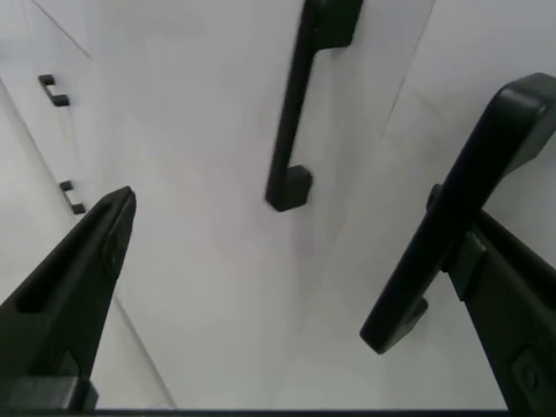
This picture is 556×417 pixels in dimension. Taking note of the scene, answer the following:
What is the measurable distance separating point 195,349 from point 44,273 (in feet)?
1.033

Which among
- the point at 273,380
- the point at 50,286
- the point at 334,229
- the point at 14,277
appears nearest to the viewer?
the point at 50,286

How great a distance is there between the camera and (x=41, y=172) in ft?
3.410

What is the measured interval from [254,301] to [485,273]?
0.567 ft

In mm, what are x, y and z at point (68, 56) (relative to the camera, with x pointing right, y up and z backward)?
(-287, 209, -500)

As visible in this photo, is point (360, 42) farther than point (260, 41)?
No

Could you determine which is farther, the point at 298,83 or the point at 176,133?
the point at 176,133

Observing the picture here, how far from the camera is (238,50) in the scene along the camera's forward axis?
194 mm

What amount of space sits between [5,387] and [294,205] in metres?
0.136

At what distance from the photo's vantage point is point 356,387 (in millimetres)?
186

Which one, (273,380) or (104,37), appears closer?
(273,380)

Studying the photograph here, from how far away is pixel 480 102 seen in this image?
0.363 ft

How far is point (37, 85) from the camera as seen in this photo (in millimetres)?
738

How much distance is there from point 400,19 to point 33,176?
3.805 ft

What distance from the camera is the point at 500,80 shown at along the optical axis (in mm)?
105

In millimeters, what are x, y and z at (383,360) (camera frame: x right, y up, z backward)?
(45, -66, -167)

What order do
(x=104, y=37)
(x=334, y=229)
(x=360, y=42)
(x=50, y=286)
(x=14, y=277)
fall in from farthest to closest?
1. (x=14, y=277)
2. (x=104, y=37)
3. (x=334, y=229)
4. (x=360, y=42)
5. (x=50, y=286)

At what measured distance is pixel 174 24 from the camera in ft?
0.791

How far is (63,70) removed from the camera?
0.547 metres

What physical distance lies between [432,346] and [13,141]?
1346 mm

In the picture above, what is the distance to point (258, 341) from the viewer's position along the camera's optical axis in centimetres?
25.6

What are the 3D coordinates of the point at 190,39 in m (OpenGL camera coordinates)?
(-0.054, 0.104, -0.230)

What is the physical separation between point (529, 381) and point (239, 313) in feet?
0.691
